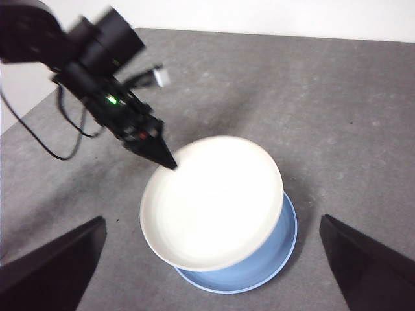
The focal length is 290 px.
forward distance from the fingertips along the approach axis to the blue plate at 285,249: 226 millimetres
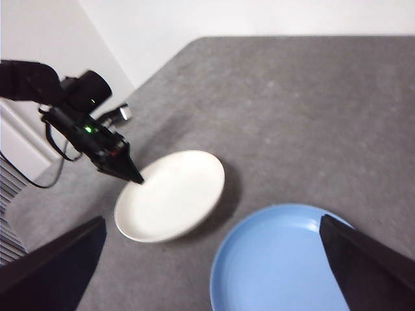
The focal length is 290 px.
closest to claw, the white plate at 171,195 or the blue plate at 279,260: the blue plate
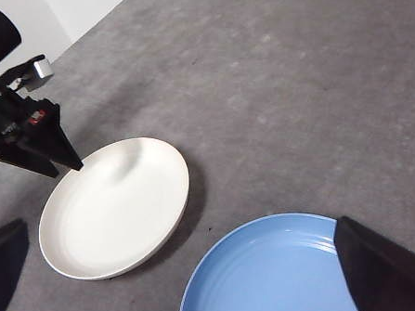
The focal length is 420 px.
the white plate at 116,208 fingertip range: 415 millimetres
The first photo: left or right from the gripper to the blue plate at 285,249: right
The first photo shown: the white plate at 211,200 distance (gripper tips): 278 millimetres
